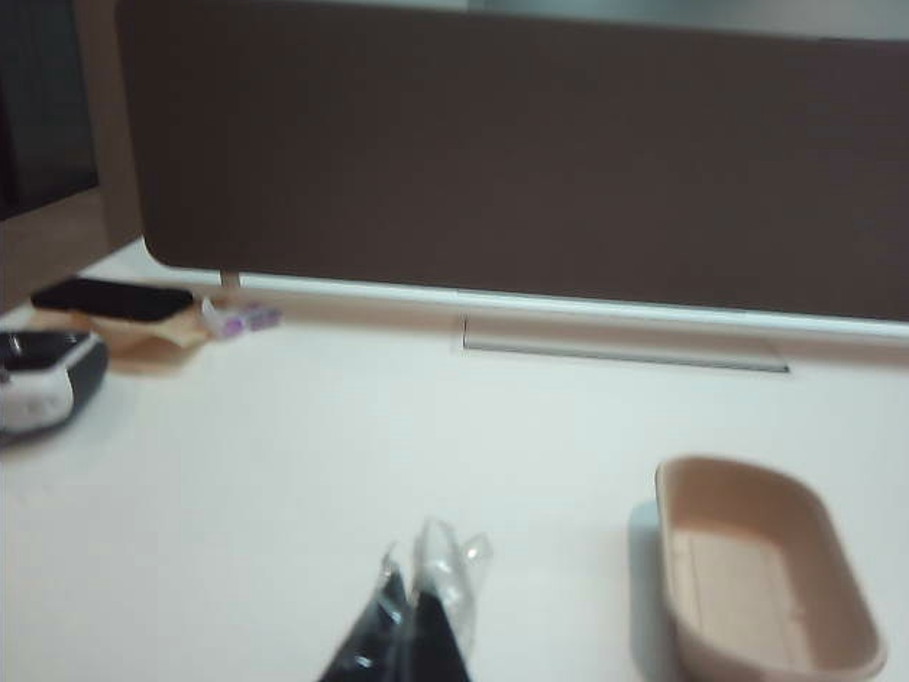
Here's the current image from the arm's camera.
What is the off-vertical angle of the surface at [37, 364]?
85°
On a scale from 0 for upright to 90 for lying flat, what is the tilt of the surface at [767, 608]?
90°
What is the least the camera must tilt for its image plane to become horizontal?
66°
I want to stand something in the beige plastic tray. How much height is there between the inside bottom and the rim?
1.9 inches
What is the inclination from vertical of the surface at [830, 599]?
14°
